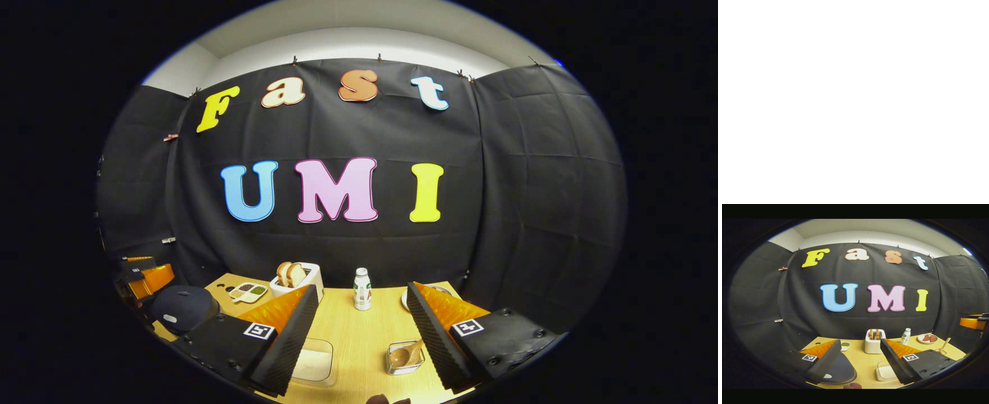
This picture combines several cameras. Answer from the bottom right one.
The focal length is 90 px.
At what distance from the camera does the spot at pixel column 893, row 354 appear? About 7.9 cm.
So how far is the spot at pixel column 893, row 354 from the spot at pixel column 901, row 295? About 79.8 cm.
depth of the spot at pixel column 892, row 302 About 77.5 cm.
Looking at this photo, what's the depth of the spot at pixel column 877, row 353? About 51.6 cm.
What's the camera depth reading for the spot at pixel column 799, row 345? About 82.7 cm.
